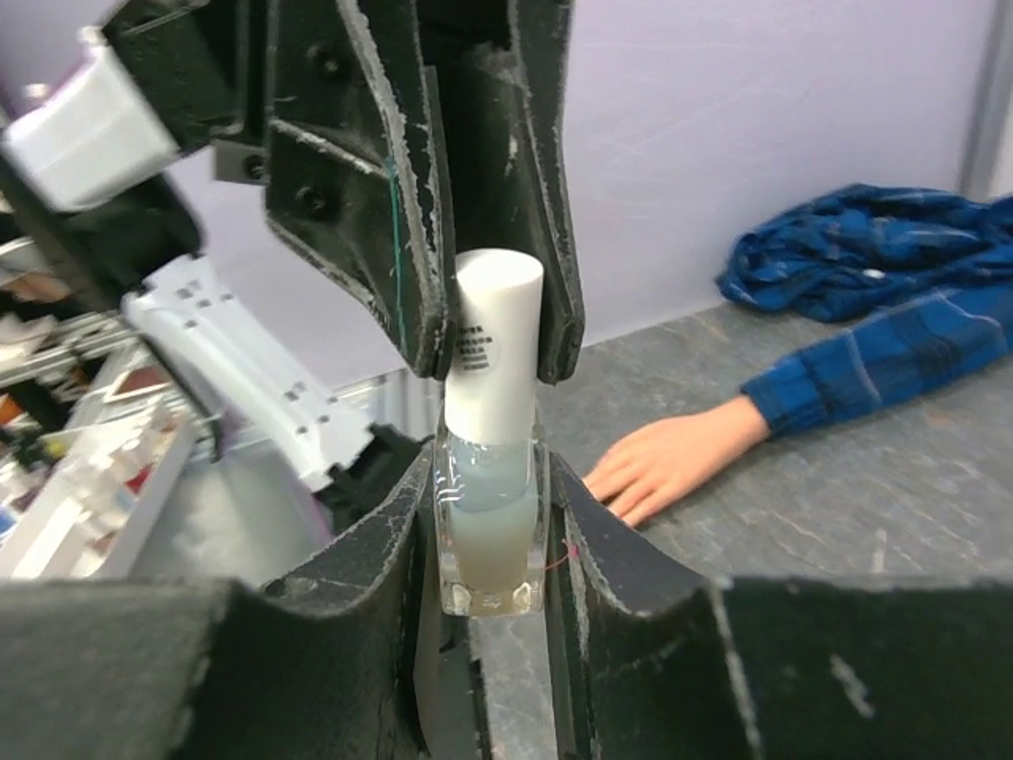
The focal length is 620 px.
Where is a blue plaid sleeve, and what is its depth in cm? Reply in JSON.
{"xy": [920, 344], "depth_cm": 54.8}
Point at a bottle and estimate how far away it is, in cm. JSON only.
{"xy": [491, 455], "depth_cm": 11.1}
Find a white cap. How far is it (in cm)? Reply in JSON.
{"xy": [494, 371], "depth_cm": 10.3}
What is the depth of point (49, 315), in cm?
121.2
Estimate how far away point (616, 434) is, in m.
0.638
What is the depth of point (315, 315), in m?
0.769
